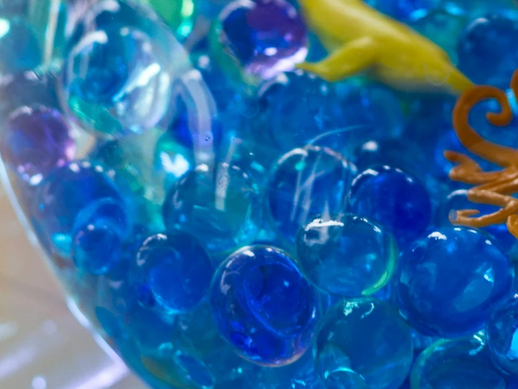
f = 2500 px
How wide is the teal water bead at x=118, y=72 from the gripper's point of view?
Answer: 22 mm.
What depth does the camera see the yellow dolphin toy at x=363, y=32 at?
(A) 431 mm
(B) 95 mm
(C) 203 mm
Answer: (A)
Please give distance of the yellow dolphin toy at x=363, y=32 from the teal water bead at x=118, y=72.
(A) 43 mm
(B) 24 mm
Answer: (A)
